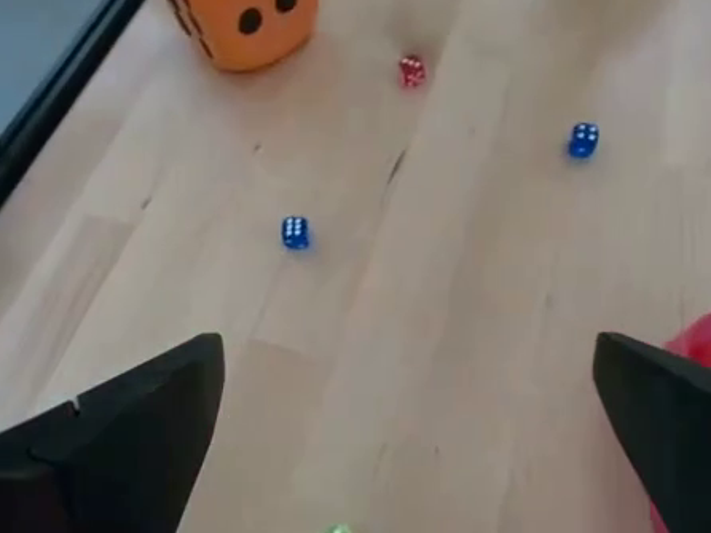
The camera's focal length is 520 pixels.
(1) how far to the small blue die near <294, 225> from the fingertips
A: 4.5 cm
B: 18.5 cm
C: 2.3 cm
D: 9.2 cm
Solution: B
(2) how far to the red die near <410, 64> from the fingertips
A: 52.1 cm
B: 26.6 cm
Solution: B
